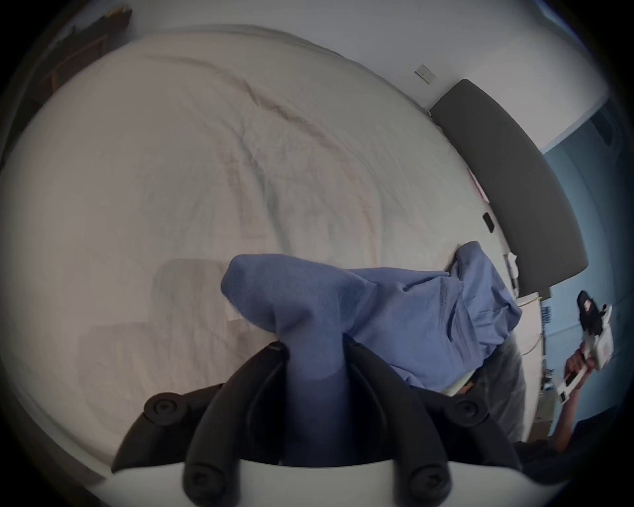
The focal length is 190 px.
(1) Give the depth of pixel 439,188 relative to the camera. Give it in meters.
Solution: 0.348 meters.
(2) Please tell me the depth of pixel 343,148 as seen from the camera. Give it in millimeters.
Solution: 229 millimeters.
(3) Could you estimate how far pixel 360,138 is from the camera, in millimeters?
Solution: 263 millimeters.
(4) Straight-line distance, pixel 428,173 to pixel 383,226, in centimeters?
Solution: 27.3 centimeters.
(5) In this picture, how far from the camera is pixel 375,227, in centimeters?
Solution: 20.1 centimeters.
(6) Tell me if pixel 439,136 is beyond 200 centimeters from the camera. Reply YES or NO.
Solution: NO.
